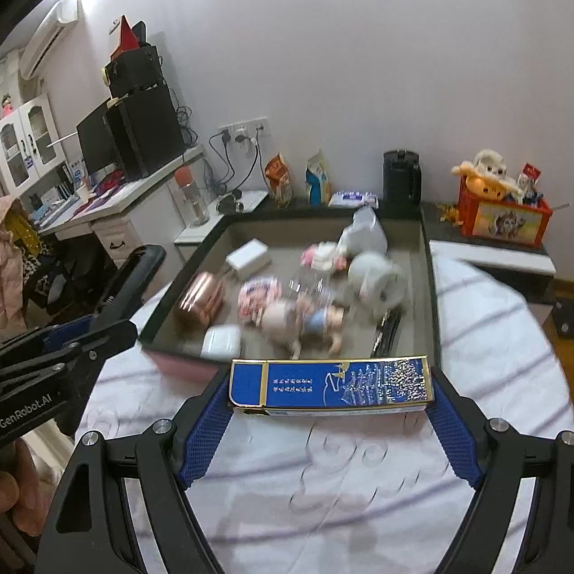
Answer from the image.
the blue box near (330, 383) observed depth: 10.1cm
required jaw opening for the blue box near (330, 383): 2.0cm
